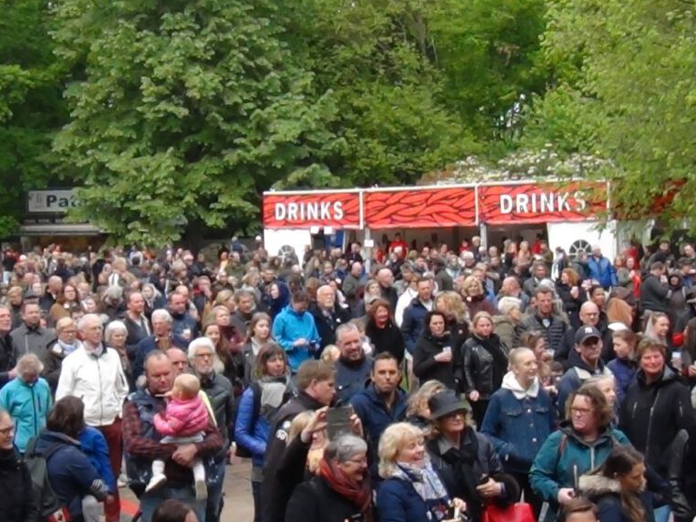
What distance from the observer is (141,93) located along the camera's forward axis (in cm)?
4200

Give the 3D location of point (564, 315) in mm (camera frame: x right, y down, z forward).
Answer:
(2220, 565, 15116)

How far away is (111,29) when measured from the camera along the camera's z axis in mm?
42005

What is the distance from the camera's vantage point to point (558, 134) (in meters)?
41.1

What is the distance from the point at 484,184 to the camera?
114 ft

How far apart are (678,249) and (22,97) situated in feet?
78.6

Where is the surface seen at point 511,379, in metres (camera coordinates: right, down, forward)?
(1.06, 0.77, 9.52)

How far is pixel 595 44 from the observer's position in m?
32.1

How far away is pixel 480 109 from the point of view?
50642 mm

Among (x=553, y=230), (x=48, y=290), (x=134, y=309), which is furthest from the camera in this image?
(x=553, y=230)

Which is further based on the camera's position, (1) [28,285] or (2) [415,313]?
(1) [28,285]

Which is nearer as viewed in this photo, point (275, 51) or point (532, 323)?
point (532, 323)

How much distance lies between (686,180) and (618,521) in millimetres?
24769

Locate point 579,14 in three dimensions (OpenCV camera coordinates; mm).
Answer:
(5132, -5469, 32900)

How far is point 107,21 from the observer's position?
42.5 meters

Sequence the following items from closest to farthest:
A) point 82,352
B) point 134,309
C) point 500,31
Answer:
point 82,352 → point 134,309 → point 500,31

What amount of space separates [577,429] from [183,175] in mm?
34115

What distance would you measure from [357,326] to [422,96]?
3579 cm

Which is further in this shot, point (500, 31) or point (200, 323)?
point (500, 31)

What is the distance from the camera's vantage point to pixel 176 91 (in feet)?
136

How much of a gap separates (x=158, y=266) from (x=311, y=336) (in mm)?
13925

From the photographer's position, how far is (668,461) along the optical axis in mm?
8828

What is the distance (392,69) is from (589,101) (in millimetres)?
14822
